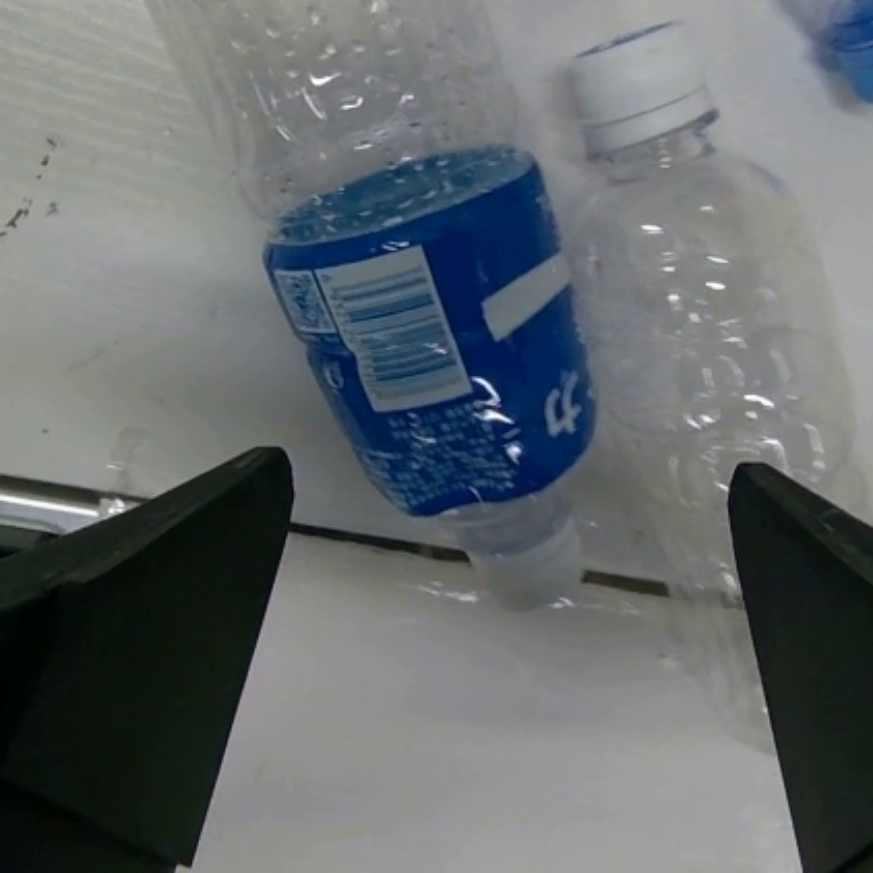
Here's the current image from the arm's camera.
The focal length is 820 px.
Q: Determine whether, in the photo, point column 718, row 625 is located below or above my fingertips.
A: Below
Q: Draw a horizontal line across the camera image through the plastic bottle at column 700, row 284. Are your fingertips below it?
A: Yes
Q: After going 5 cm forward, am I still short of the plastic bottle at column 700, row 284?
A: Yes
